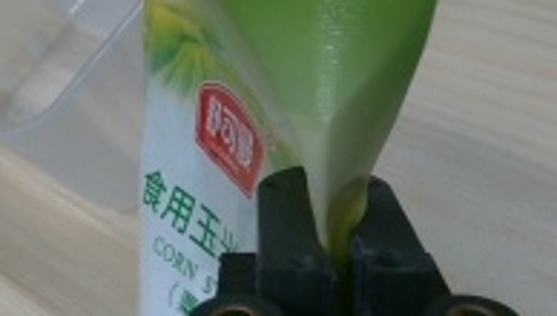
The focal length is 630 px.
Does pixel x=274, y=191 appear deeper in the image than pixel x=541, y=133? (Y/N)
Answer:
N
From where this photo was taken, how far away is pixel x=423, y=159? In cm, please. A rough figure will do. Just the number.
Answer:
27
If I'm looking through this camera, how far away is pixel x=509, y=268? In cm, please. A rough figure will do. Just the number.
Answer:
24
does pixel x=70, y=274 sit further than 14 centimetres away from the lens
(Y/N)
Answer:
Y
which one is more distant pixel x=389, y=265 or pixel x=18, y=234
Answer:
pixel x=18, y=234
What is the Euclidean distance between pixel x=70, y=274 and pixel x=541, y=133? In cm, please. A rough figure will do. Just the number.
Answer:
21
